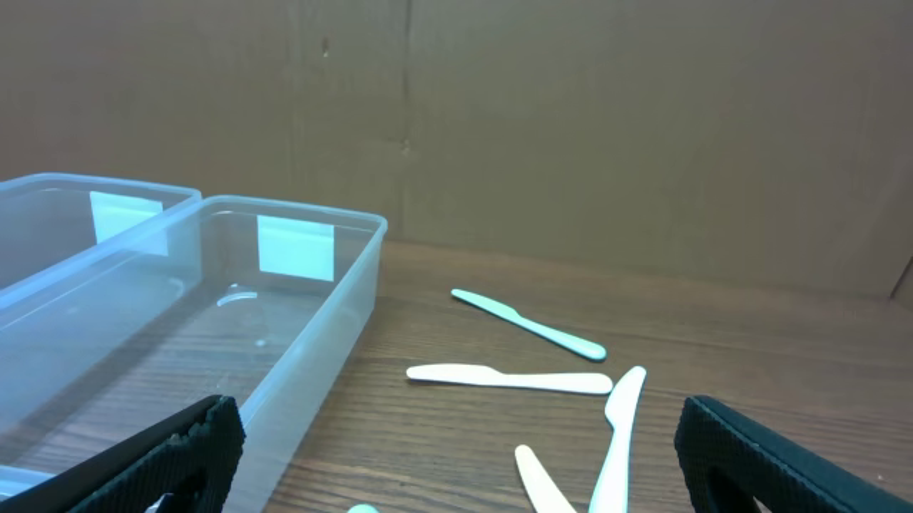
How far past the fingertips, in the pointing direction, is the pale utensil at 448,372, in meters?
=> 0.248 meters.
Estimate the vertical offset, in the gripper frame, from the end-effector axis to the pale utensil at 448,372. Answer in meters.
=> Down 0.187 meters.
